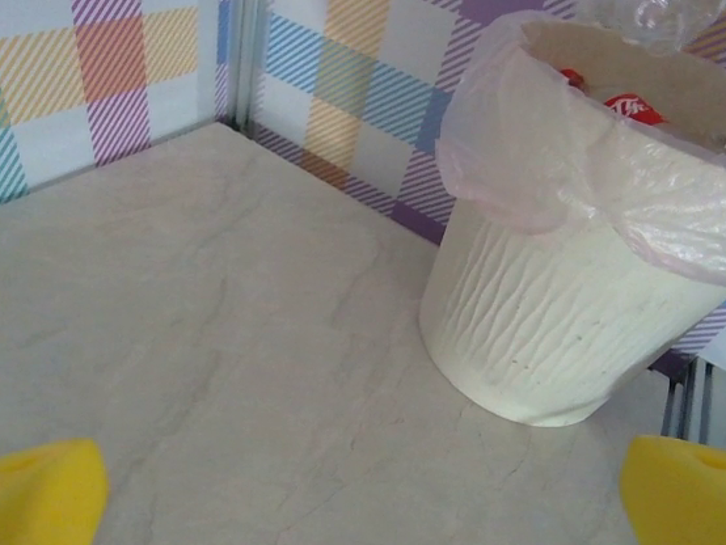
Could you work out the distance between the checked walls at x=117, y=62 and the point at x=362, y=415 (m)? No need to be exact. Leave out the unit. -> 0.49
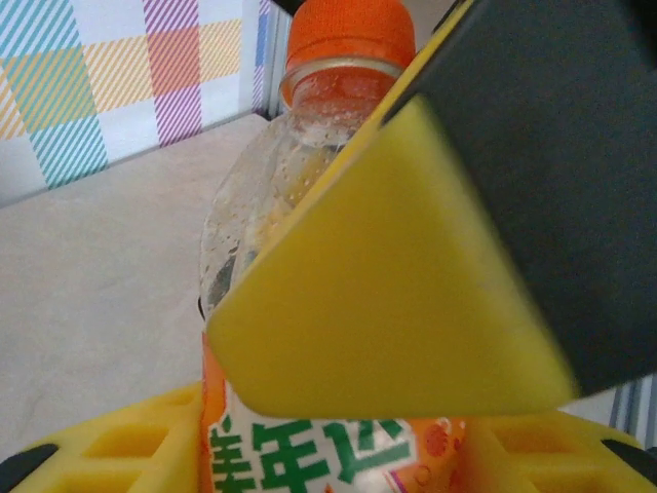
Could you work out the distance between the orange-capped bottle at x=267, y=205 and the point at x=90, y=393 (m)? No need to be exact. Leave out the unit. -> 0.38
